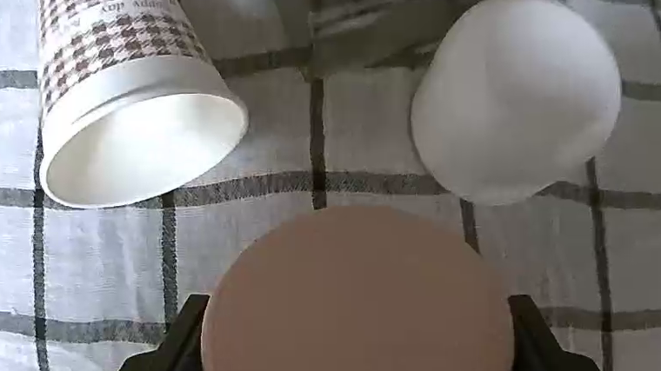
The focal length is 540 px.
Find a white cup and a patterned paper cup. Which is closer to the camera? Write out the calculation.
White cup: at (517, 102), depth ≈ 15.3 cm
Patterned paper cup: at (169, 117), depth ≈ 18.9 cm
Depths: 15.3 < 18.9
Closer to the camera: white cup
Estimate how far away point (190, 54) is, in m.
0.162
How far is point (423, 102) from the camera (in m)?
0.193
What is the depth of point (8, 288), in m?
0.188
